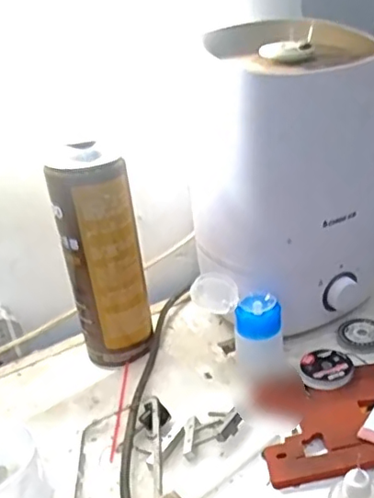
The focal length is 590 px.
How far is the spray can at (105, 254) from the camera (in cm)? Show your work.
Opposite edges: (77, 143), (127, 362)
Real size ≈ 19.9 cm
Apparent size = √((127 − 77)² + (362 − 143)²) = 225 px
Distance = focal length × real size / apparent size = 590 × 19.9 / 225 = 52.2 cm
